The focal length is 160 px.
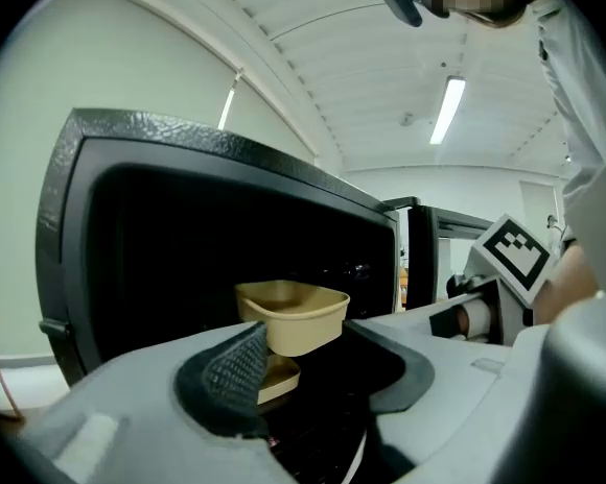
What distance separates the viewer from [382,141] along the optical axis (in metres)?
2.401

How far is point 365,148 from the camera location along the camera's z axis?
2.697m

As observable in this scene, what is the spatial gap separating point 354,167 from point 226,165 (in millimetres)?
3690

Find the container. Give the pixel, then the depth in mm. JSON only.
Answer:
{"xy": [292, 317], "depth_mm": 151}

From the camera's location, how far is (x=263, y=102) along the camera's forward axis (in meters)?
1.335

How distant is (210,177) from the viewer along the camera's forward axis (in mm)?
74

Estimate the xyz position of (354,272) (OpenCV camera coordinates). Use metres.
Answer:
(0.084, 0.050, 0.247)

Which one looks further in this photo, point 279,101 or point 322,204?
point 279,101

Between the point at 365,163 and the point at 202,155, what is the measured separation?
3714mm

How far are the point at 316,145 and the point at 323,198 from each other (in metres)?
2.655

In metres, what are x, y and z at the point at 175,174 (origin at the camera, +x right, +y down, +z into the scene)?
(-0.065, -0.035, 0.063)

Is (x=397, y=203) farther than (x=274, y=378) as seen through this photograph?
No

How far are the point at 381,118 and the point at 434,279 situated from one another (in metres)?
2.725

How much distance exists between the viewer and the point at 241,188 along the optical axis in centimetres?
8.8

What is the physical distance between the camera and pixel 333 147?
104.27 inches

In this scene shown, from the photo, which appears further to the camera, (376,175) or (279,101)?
(376,175)

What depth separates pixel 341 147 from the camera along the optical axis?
2.768m

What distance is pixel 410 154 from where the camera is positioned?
2639 millimetres
